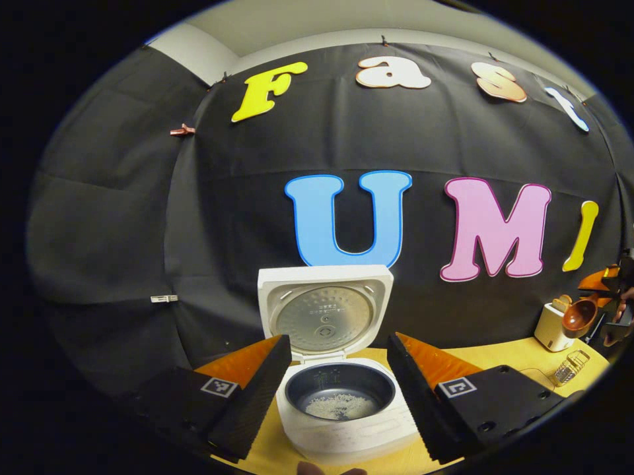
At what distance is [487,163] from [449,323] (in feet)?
1.78

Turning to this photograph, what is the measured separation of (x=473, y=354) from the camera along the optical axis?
464 millimetres

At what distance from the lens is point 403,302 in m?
0.53

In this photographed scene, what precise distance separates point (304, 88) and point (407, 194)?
523 mm

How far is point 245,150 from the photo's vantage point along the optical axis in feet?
2.02

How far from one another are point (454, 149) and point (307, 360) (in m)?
0.68

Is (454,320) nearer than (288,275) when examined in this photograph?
No

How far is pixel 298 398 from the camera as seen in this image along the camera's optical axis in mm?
315

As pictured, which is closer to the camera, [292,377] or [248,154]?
[292,377]

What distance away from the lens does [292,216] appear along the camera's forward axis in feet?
1.92

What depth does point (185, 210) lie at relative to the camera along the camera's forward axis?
26.89 inches

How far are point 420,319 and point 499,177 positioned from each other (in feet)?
1.69

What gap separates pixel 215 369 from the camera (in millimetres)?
85

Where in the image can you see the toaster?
(553, 328)

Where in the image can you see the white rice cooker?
(340, 422)

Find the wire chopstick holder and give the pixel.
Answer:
(571, 367)

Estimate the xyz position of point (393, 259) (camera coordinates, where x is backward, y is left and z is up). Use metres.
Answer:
(-0.512, -0.196, -0.064)

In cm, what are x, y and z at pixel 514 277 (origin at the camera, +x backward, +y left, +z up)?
(-39.9, -56.1, -12.9)

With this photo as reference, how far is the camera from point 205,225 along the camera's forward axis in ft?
2.30

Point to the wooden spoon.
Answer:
[578, 315]
